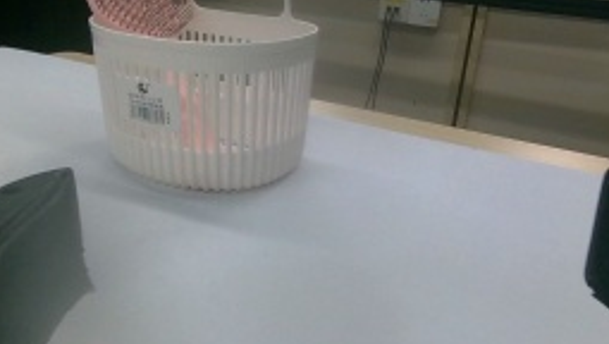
depth to the surface at (5, 60) (inches)	23.4
viewer distance to the surface at (259, 330) (inches)	9.1
depth at the surface at (187, 17) (inches)	15.8
deeper object, the surface at (519, 314) vs the surface at (519, 106)	surface at (519, 106)
